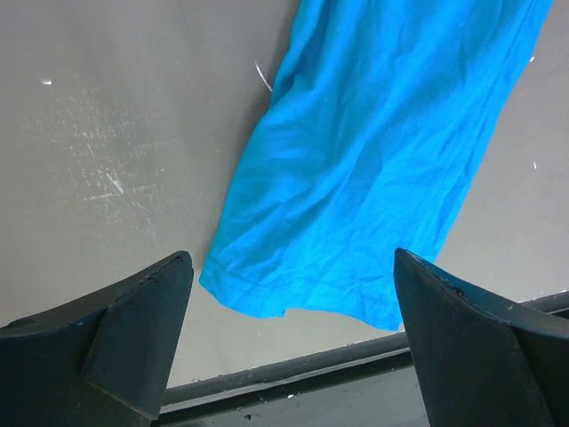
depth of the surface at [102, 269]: 22.2 centimetres
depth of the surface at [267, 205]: 19.8 centimetres
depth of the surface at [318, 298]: 24.4 centimetres
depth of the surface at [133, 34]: 17.5 centimetres
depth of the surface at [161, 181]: 20.7 centimetres
